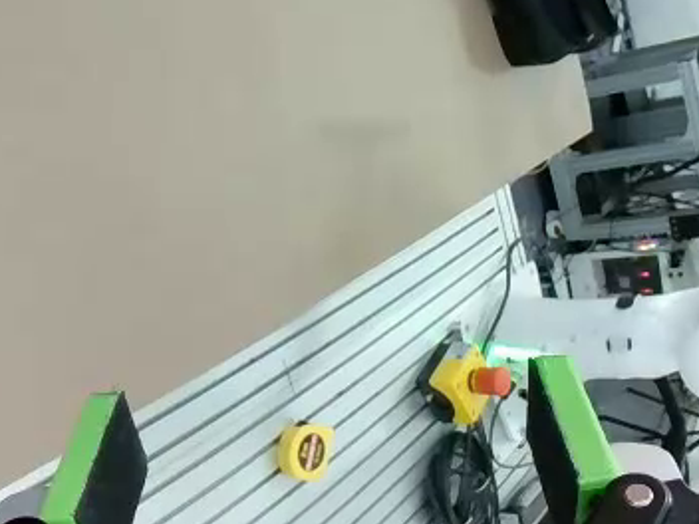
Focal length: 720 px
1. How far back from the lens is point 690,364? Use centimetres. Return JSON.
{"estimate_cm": 83}
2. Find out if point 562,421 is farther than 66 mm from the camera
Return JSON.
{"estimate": true}
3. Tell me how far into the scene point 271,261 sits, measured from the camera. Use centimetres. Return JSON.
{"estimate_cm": 55}
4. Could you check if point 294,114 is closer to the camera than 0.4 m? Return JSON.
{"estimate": false}
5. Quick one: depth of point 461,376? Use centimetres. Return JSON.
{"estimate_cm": 88}
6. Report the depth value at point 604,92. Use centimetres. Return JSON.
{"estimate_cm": 266}
